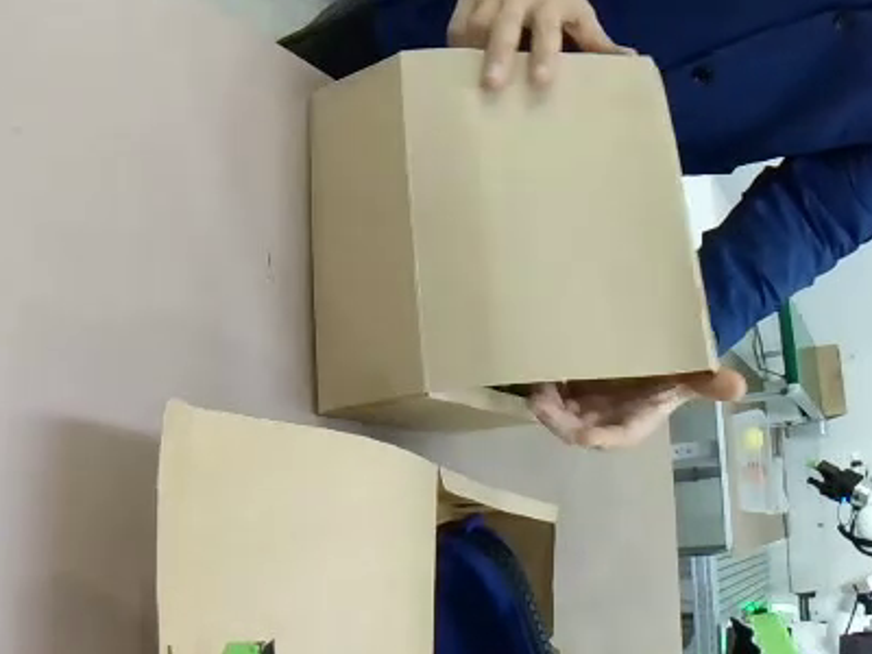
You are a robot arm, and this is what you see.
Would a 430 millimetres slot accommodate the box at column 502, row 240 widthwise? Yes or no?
Yes
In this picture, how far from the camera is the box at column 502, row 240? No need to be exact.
0.50 metres
